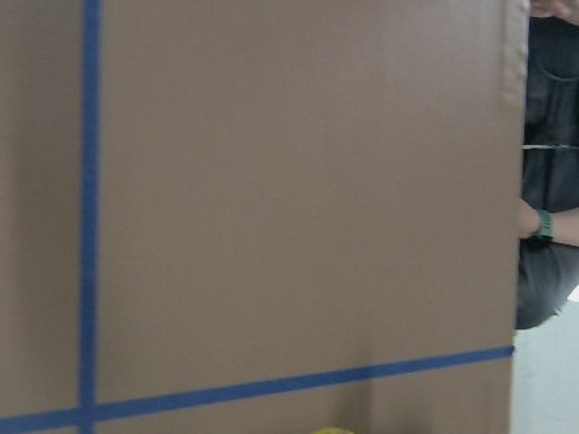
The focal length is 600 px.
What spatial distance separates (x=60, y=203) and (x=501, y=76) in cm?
39.9

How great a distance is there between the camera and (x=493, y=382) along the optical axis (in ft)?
1.82

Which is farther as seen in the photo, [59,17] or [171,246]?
[171,246]

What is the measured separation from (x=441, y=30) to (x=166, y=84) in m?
0.25

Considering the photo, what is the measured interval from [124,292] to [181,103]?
11.6cm

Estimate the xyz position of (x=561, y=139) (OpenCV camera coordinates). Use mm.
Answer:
(519, -149, 1195)

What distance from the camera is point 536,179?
123.4 centimetres

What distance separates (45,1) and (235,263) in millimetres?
188

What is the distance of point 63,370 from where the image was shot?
0.32 meters

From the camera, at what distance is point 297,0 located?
16.02 inches

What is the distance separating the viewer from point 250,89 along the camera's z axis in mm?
387

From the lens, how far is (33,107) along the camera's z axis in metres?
0.31

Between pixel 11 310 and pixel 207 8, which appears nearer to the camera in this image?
pixel 11 310

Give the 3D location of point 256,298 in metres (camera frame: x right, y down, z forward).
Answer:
(-0.022, 0.054, 0.398)

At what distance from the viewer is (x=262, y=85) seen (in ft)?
1.29

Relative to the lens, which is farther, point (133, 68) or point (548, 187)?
point (548, 187)

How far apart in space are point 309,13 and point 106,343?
253 mm

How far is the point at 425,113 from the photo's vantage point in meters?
0.49

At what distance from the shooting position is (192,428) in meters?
0.37

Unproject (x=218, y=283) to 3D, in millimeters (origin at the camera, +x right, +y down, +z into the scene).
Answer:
(-45, 42, 379)

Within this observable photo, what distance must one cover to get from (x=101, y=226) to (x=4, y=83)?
0.09m

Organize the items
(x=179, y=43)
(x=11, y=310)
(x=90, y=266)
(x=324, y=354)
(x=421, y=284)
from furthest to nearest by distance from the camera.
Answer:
1. (x=421, y=284)
2. (x=324, y=354)
3. (x=179, y=43)
4. (x=90, y=266)
5. (x=11, y=310)

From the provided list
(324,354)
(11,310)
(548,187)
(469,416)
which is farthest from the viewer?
(548,187)
